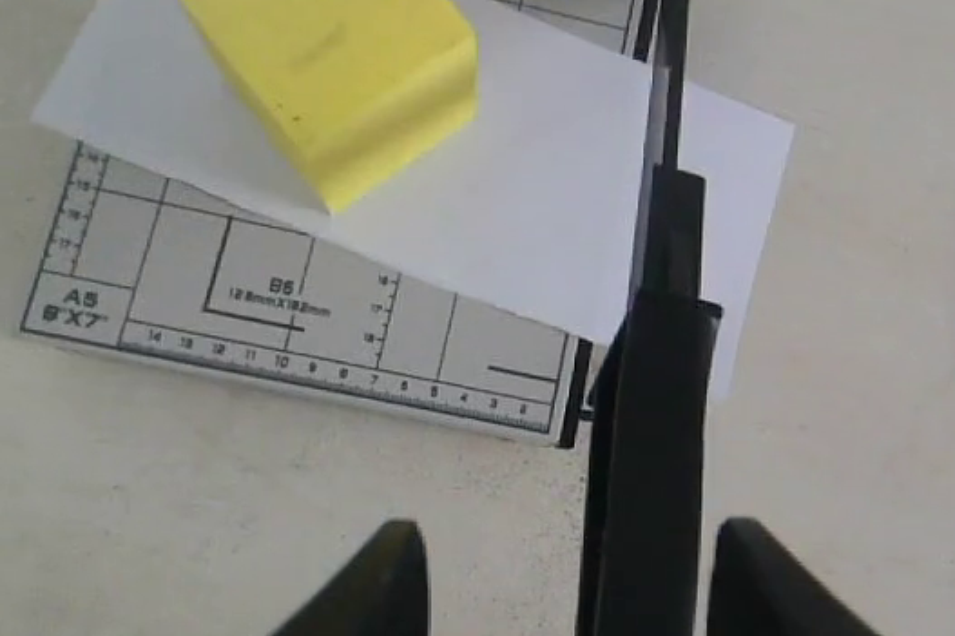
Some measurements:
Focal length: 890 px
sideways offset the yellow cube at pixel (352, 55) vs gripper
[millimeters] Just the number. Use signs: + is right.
-60
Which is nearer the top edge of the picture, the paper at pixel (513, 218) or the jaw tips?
the paper at pixel (513, 218)
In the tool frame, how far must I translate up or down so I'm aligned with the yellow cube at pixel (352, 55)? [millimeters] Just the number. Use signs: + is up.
60
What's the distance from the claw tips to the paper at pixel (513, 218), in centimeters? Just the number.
20
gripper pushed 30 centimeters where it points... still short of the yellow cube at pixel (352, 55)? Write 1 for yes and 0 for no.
0
